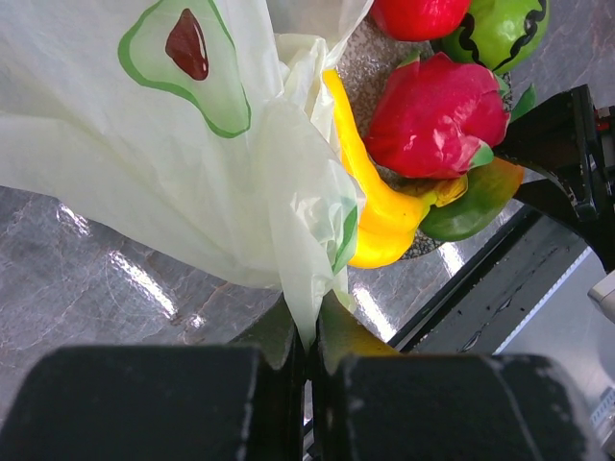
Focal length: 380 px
depth from camera for the surface at (44,392)
Reply in plain English. Looks like 3.1cm.
please estimate depth for the surface at (553,130)
Reply in plain English. Looks like 28.2cm.
Depth comparison between the surface at (576,70) and the surface at (476,79): which is farther? Reply in plain English. The surface at (576,70) is farther.
how far away is the surface at (553,130) from the surface at (576,70)
Reply in plain English. Somewhere around 25.9cm.
Find the depth of the surface at (498,132). Reply in plain English. It's roughly 28.0cm from the lens.
Report the depth value at the surface at (12,319). Reply in plain English. I'd say 25.0cm.
Estimate depth: the surface at (570,128). Reply in plain English. Approximately 27.3cm.
